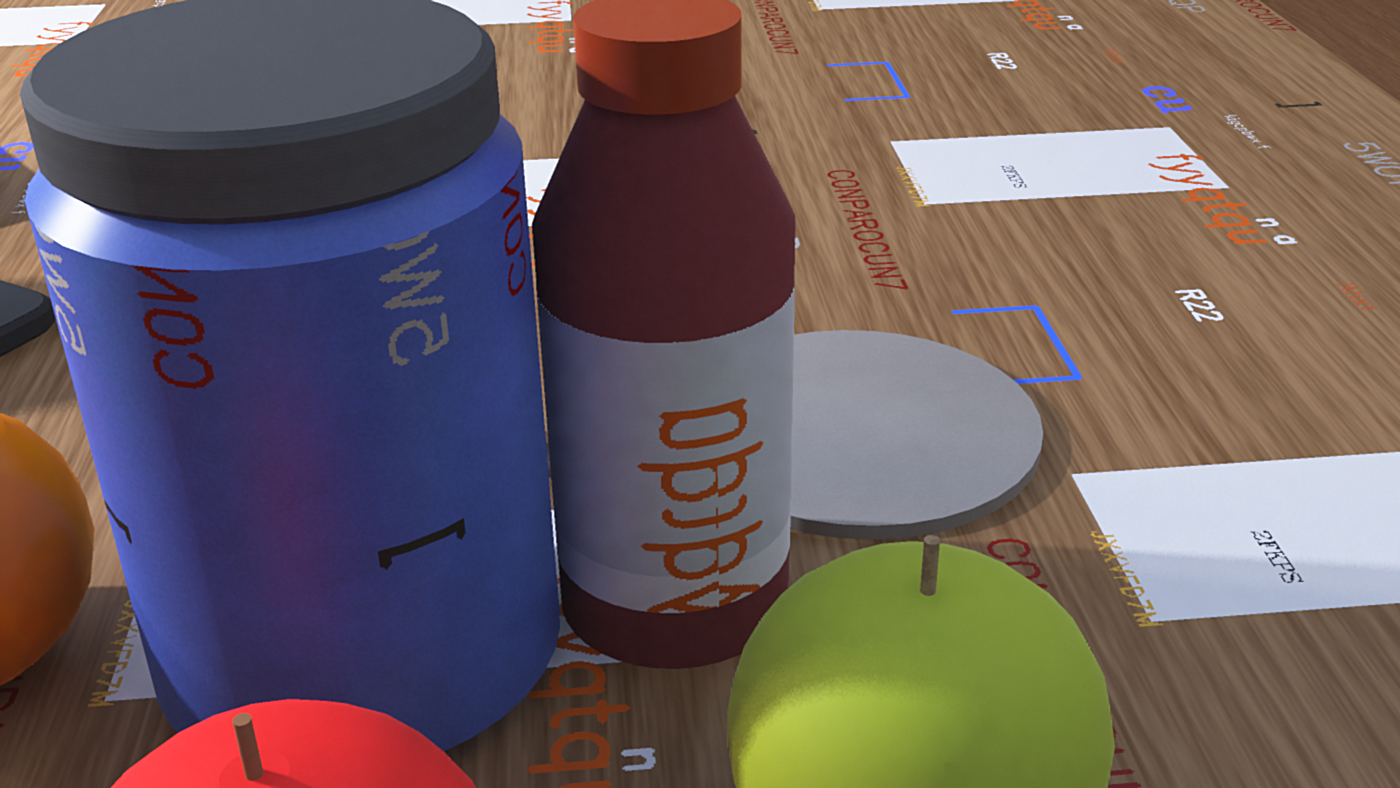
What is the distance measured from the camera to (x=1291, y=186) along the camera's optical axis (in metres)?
0.52

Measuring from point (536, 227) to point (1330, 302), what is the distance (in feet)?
0.90

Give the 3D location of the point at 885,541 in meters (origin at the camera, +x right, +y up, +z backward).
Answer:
(0.043, -0.034, -0.355)

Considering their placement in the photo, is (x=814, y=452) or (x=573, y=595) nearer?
(x=573, y=595)

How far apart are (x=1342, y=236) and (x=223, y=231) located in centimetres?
38.1

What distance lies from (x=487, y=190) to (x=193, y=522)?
75 millimetres

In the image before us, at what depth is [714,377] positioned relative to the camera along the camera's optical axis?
283 millimetres

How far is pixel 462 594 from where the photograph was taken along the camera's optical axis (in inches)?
10.89

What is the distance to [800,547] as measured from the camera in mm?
353

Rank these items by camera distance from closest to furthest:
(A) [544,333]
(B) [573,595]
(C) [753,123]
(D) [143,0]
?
(A) [544,333] → (B) [573,595] → (C) [753,123] → (D) [143,0]

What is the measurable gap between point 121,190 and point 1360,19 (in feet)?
11.00

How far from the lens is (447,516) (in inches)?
10.50

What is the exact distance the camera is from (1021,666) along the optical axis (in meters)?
0.23

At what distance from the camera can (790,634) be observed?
0.808ft

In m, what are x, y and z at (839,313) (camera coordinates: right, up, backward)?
(0.041, 0.024, -0.450)

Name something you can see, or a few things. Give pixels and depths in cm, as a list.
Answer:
- coaster (903, 436): 38.5 cm

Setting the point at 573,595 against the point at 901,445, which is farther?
the point at 901,445

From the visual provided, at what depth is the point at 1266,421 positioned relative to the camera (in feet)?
1.30
